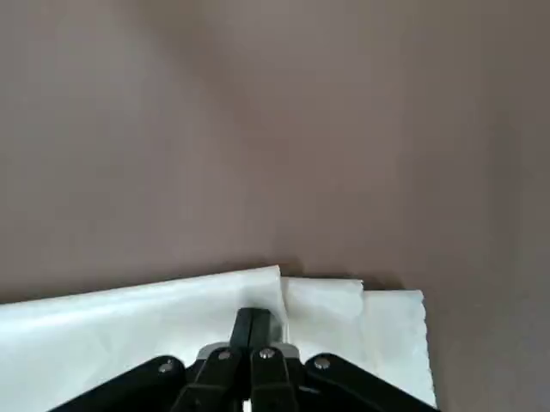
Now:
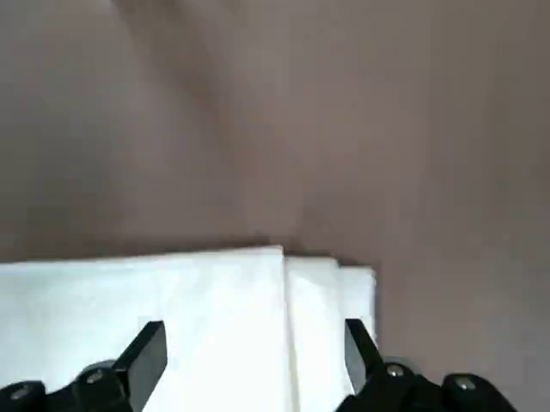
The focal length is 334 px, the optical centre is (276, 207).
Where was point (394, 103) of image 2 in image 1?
[484, 40]
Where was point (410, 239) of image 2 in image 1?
[531, 242]
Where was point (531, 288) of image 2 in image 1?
out of view
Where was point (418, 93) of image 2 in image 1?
[523, 22]
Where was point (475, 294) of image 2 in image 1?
out of view
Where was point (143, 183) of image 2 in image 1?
[122, 177]
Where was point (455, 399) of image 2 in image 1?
on the gripper
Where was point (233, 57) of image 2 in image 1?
out of view
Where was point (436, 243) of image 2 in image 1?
out of view
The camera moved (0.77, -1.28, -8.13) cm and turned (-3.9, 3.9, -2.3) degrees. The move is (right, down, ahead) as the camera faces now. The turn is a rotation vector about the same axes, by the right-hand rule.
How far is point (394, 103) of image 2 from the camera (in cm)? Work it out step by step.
Same point in image 1: (484, 40)
Lens distortion: small
With the camera's turn undone = (484, 40) rotated by (3.9, -3.9, 2.3) degrees = (467, 26)
Shift in y = 26 - 103 = -77 px
Pixels from centre = 26 - 207 = -181 px
Depth = (focal length · move down - pixels from centre · move ahead) / shift = (334 · (-1.28) - (-181) · (-8.13)) / (-77) = (-427.52 - 1471.53) / (-77) = -1899.05 / (-77) = 24.7 cm
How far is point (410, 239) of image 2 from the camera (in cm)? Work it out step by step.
Same point in image 1: (531, 242)
Lens distortion: small
With the camera's turn undone = (531, 242) rotated by (3.9, -3.9, 2.3) degrees = (494, 227)
Shift in x = 494 - 410 = 84 px
Pixels from centre = 494 - 276 = 218 px
Depth = (focal length · move right - pixels from centre · move ahead) / shift = (334 · 0.77 - 218 · (-8.13)) / 84 = (257.18 - (-1772.34)) / 84 = 2029.52 / 84 = 24.2 cm
